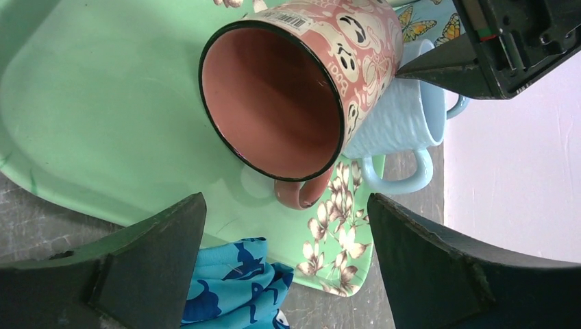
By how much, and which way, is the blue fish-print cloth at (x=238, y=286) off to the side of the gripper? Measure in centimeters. 2.4 centimeters left
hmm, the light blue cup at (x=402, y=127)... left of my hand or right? right
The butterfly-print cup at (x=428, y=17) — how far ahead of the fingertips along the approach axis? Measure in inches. ~7.8 inches
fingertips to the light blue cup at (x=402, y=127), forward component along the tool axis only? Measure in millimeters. ~90 millimeters
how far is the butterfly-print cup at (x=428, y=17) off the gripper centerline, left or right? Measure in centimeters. 13.2 centimeters right
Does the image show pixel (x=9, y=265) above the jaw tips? no
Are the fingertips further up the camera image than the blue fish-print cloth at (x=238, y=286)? yes
